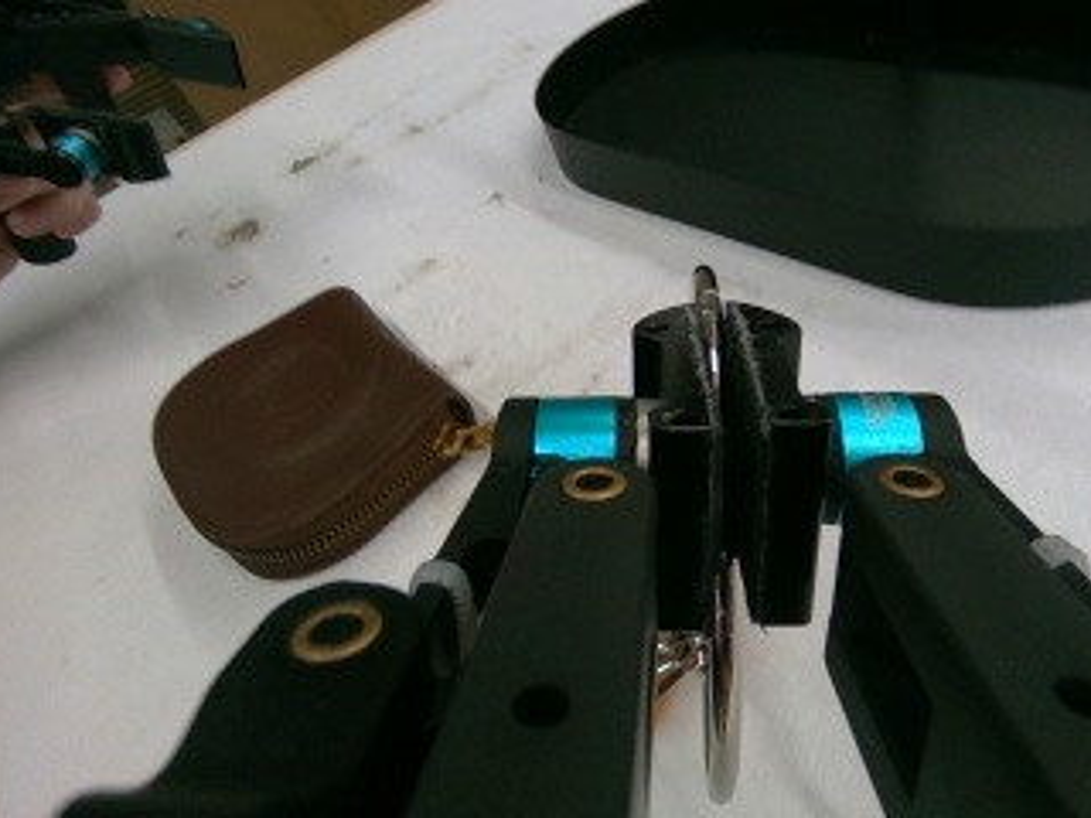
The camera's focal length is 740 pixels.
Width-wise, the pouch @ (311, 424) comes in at 82 mm.
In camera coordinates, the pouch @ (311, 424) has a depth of 230 mm.
